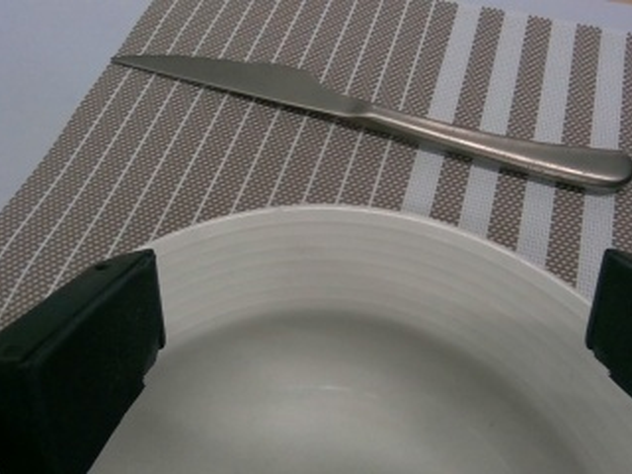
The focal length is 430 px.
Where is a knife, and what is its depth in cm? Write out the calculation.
Location: (380, 121)
Edges: (151, 55), (631, 177)
Span in the image = sqrt((631 - 151)^2 + (177 - 55)^2) = 495 px
Actual span ≈ 21.4 cm
Distance = focal length * actual span / span in the image = 430 * 21.4 / 495 = 18.6 cm
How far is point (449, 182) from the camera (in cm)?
17.1
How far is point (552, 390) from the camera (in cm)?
11.3
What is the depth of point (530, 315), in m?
0.118
